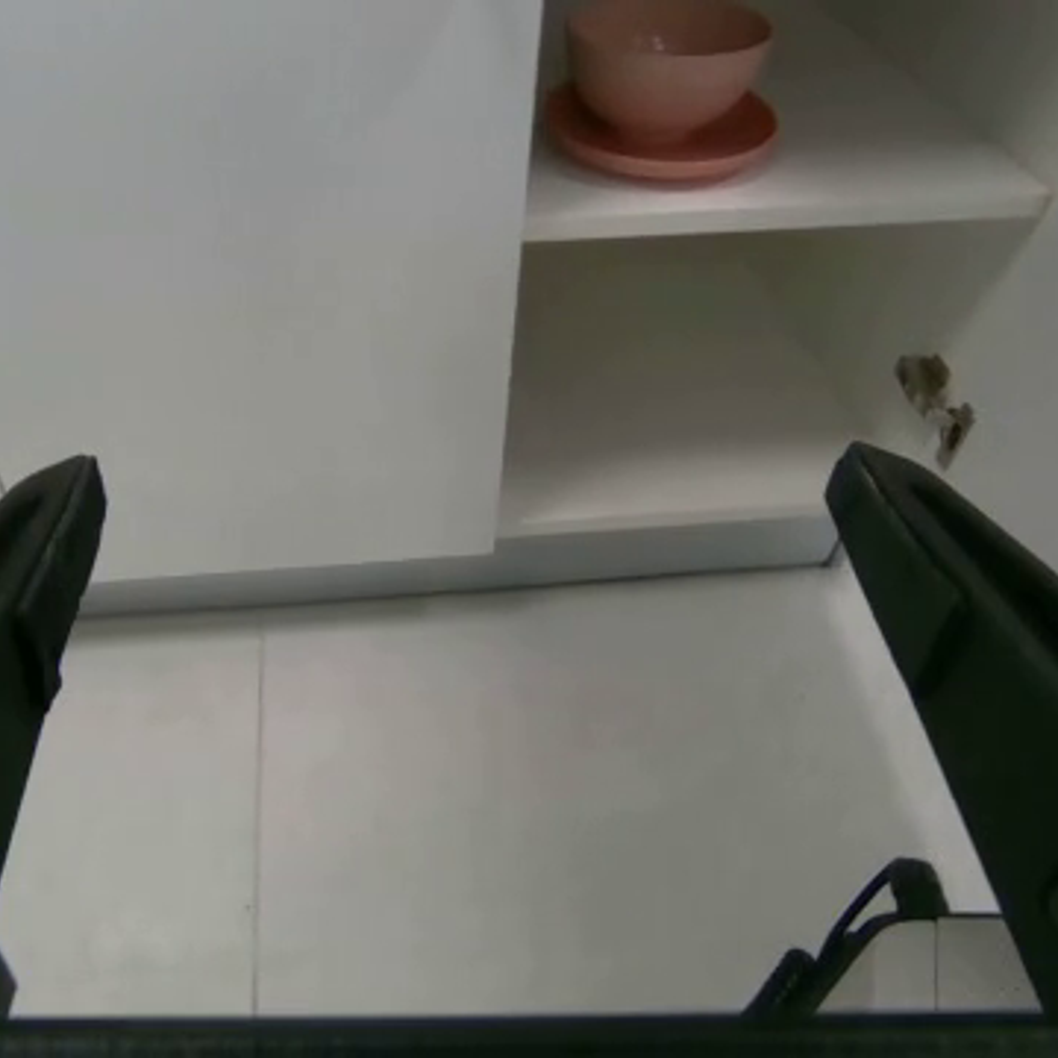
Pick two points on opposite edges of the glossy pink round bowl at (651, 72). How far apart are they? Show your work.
Actual span ≈ 12.2 cm
Edges: (574, 72), (756, 72)
Span in the image = 756 - 574 = 182 px
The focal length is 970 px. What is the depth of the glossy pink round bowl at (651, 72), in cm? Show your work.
Depth = focal length * actual span / span in the image = 970 * 12.2 / 182 = 65.0 cm
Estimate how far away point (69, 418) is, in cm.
68.1
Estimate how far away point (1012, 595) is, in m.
0.101
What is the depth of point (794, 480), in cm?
85.2
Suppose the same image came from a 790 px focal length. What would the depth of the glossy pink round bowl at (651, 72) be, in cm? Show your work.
Depth = focal length * actual span / span in the image = 790 * 12.2 / 182 = 53.0 cm
